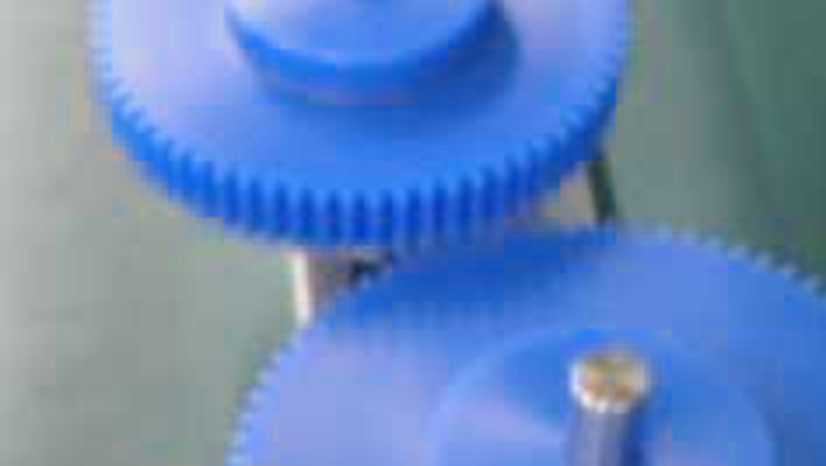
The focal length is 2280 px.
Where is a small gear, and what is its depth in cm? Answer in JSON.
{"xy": [355, 54], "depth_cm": 38.7}
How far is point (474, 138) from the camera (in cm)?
38.5
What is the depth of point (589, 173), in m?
0.481
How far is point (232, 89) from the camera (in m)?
0.397
